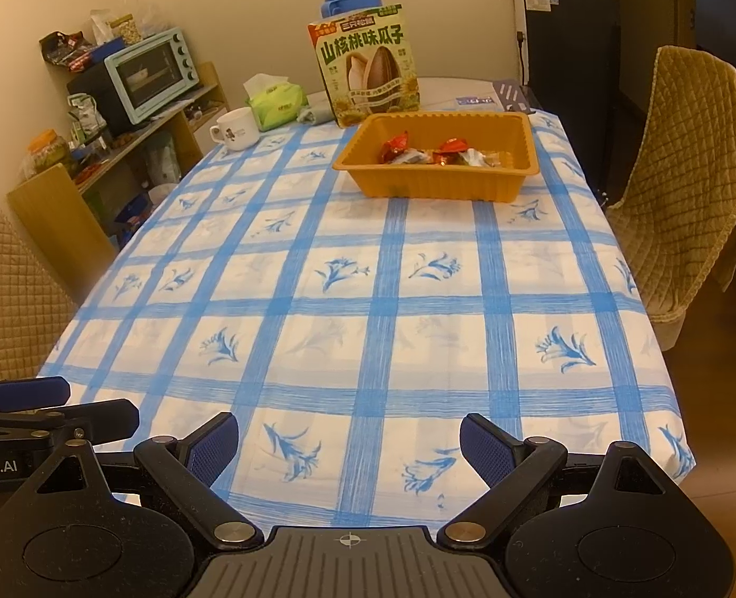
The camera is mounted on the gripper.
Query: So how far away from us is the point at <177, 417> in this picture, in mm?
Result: 354 mm
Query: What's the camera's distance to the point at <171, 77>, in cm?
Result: 127.7 cm
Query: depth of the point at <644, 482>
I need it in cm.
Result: 6.4 cm
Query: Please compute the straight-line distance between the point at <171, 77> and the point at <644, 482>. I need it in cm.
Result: 176.3 cm
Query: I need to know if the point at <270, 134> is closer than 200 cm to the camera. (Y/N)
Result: Y
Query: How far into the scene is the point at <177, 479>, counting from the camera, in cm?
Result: 6.7 cm
